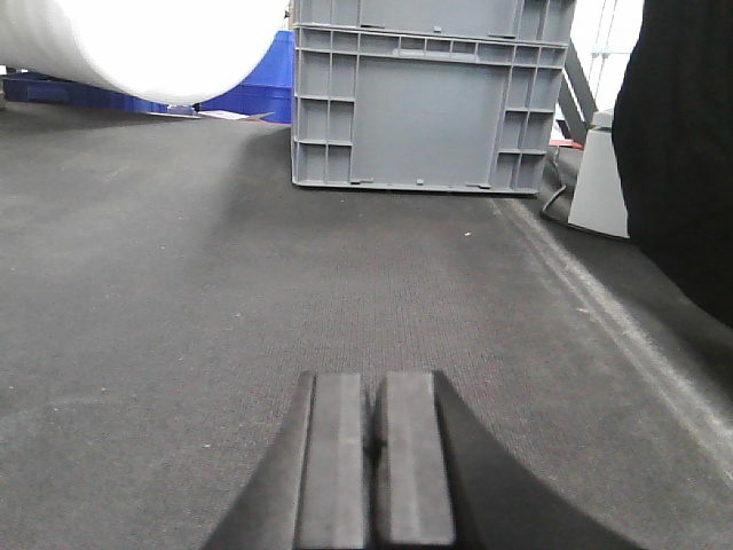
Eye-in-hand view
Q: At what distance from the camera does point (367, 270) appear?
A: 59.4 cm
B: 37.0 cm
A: A
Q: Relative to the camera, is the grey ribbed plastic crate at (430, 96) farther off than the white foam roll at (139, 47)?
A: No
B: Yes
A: A
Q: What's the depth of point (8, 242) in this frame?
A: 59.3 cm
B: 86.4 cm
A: A
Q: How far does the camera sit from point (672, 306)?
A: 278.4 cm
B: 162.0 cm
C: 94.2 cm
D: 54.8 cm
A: D
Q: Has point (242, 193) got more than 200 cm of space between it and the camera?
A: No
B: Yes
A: A
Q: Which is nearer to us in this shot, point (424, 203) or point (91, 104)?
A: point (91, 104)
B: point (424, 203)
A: B
